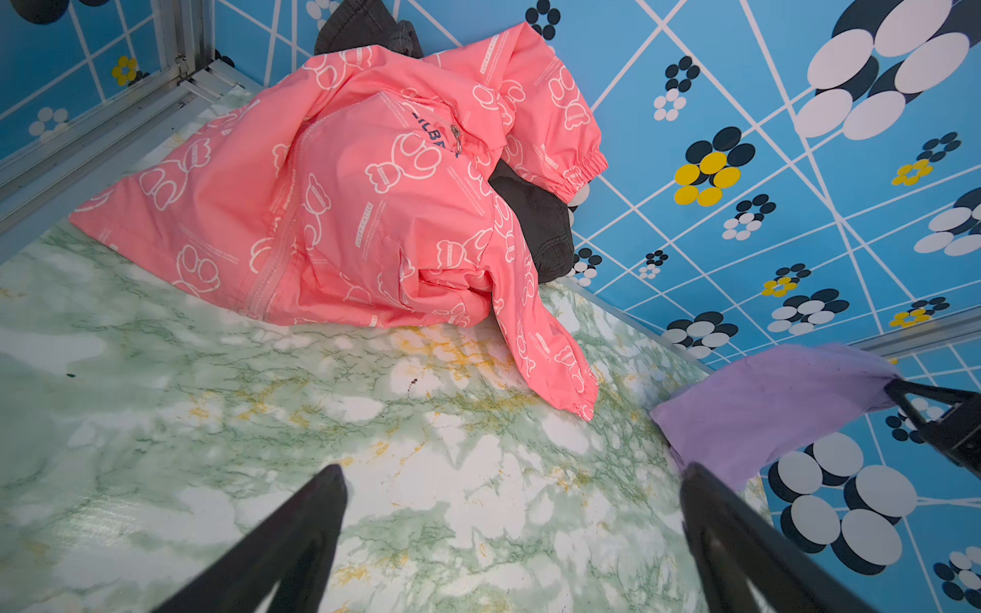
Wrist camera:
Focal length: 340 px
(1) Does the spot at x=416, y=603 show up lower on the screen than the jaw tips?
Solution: yes
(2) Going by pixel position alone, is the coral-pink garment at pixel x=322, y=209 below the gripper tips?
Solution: no
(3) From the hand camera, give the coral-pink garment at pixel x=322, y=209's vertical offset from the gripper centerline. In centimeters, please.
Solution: 0.6 cm up
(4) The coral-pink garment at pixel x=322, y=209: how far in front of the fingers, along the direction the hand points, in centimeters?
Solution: approximately 25.0 cm
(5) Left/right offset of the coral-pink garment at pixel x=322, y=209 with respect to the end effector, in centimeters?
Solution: 16.8 cm to the left
